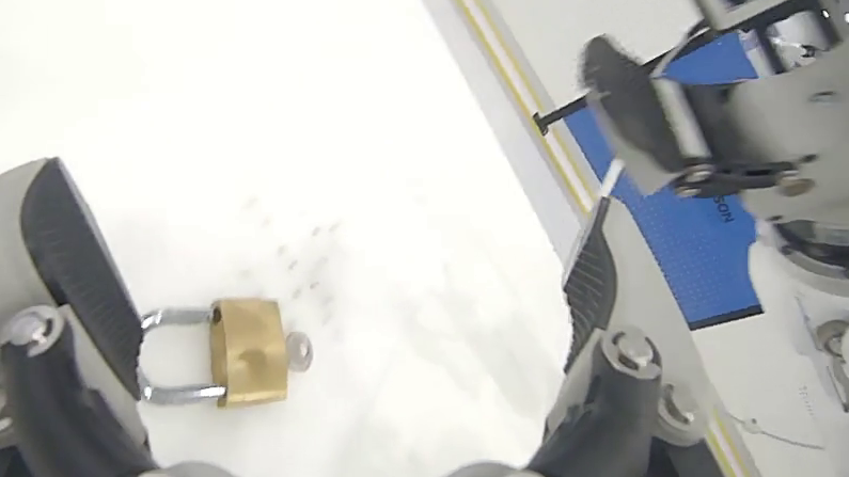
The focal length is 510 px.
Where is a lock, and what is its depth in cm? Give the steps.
Location: (248, 350)
Opposite edges: (223, 299), (227, 407)
Size in the image = sqrt((227 - 223)^2 + (407 - 299)^2) = 108 px
True size ≈ 4.4 cm
Distance from the camera = focal length * true size / size in the image = 510 * 4.4 / 108 = 20.8 cm
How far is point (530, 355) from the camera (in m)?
0.455
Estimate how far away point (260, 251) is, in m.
0.263
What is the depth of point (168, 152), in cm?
24.5
